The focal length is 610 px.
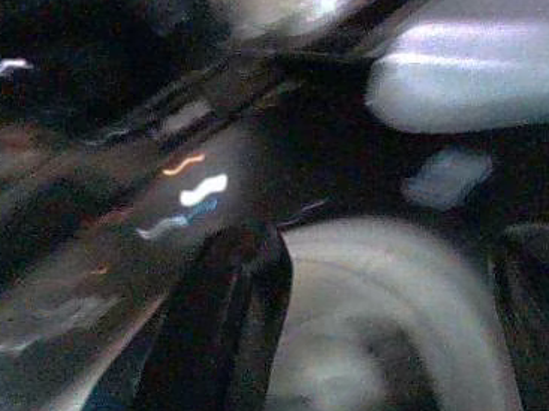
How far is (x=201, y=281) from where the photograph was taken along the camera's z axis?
0.269ft

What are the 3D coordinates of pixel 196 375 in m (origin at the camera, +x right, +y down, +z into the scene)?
(-0.008, 0.019, 0.067)

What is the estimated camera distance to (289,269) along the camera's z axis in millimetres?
100

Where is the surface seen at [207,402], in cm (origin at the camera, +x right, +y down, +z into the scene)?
(-0.7, 2.1, 6.5)

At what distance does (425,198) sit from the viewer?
358 mm

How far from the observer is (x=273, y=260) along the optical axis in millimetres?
92

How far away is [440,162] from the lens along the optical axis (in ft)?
1.109

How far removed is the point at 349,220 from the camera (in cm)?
41.8

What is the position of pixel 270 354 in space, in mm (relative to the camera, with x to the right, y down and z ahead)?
(0, 23, 91)

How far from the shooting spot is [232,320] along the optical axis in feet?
0.245

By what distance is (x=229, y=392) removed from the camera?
0.226ft

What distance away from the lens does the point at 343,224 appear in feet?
1.368
